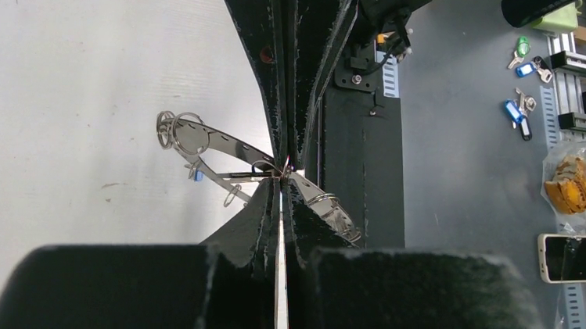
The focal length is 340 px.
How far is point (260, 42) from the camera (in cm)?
11.0
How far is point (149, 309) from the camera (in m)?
0.030
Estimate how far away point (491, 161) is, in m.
0.573
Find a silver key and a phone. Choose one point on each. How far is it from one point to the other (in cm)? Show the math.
Silver key: pixel (516, 61), depth ≈ 63.6 cm
Phone: pixel (572, 255), depth ≈ 58.1 cm
Gap across the image ≈ 35.4 cm
Depth gap = 63.6 − 58.1 = 5.5 cm
Total distance = √(gap across the image² + depth gap²) = √(35.4² + 5.5²) = 35.8 cm
